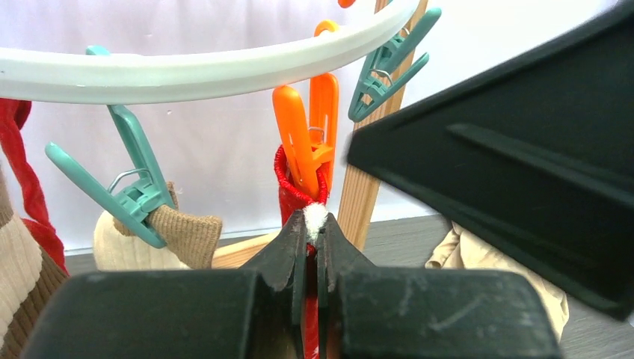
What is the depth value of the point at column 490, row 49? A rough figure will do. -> 52 cm
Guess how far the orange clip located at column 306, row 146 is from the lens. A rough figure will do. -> 13 cm
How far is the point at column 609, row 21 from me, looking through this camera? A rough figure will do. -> 6 cm
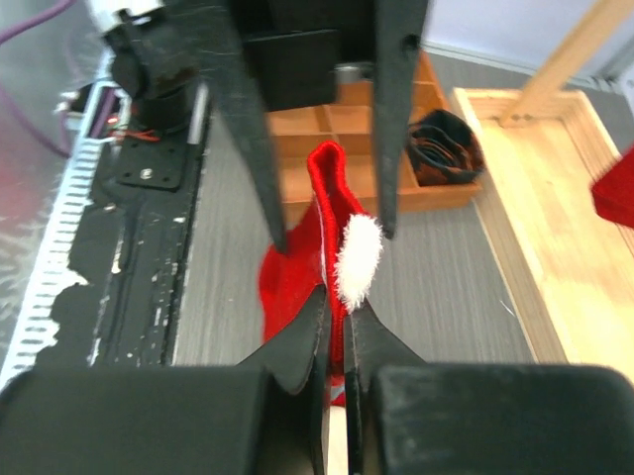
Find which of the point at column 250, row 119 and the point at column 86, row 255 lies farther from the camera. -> the point at column 86, row 255
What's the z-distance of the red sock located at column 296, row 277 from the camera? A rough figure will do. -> 19 cm
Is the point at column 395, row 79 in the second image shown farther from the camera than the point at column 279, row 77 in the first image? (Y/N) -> Y
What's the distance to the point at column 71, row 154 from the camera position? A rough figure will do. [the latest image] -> 48 cm
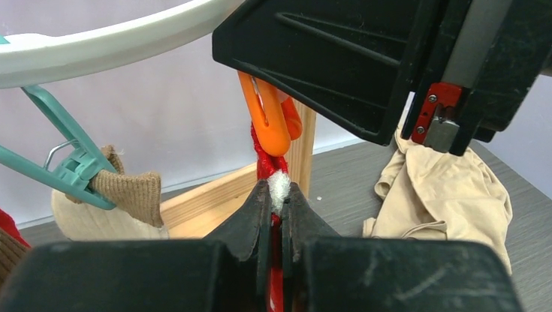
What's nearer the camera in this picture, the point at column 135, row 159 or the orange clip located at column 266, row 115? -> the orange clip located at column 266, row 115
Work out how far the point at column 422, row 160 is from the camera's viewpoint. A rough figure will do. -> 59 cm
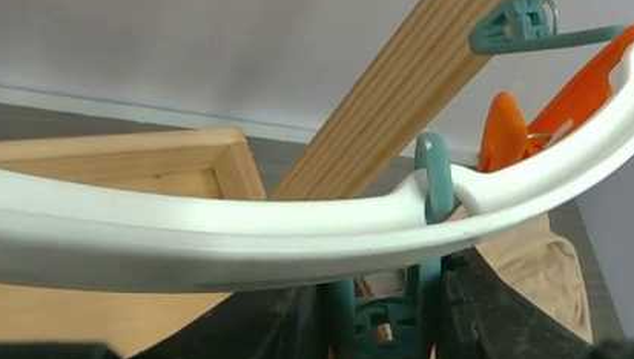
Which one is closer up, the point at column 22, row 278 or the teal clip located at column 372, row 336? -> the point at column 22, row 278
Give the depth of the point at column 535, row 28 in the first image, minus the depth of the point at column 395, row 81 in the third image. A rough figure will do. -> 43 cm
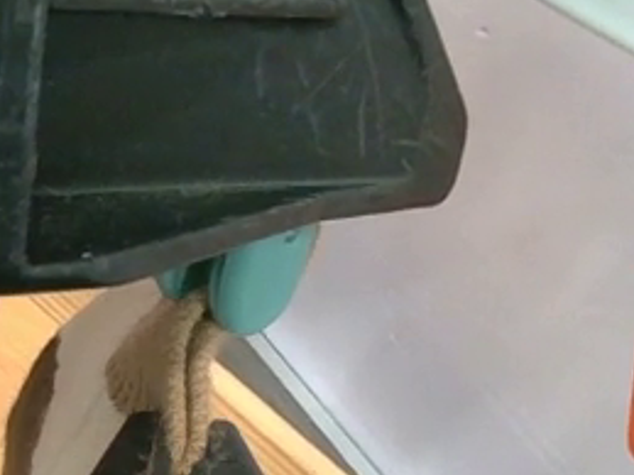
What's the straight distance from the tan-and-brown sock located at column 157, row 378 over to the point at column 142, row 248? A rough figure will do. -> 4 cm
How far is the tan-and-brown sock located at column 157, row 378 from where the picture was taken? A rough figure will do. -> 13 cm
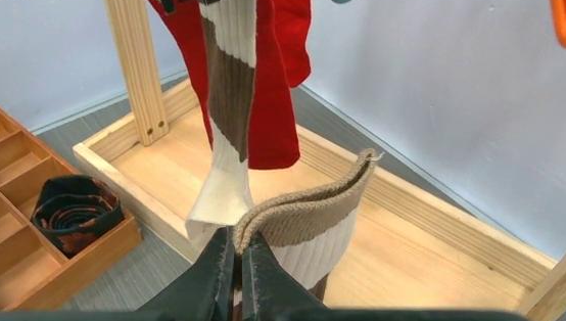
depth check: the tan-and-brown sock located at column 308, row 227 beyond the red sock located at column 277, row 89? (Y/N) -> N
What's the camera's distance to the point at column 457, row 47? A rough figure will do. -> 55 cm
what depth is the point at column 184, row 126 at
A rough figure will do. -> 69 cm
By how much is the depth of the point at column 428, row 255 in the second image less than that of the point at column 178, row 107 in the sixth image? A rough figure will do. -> 17 cm
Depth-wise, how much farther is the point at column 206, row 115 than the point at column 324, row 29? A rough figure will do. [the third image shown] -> 45 cm
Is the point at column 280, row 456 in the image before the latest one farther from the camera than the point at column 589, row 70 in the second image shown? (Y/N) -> N
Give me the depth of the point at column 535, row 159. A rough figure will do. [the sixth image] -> 53 cm
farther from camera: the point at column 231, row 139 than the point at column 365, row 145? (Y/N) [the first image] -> Y
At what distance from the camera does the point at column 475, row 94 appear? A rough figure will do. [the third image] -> 7 cm
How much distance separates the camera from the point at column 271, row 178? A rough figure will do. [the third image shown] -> 13 cm
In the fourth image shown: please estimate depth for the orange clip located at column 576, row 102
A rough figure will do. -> 14 cm
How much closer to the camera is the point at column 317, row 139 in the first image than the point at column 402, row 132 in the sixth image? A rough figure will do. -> 53 cm
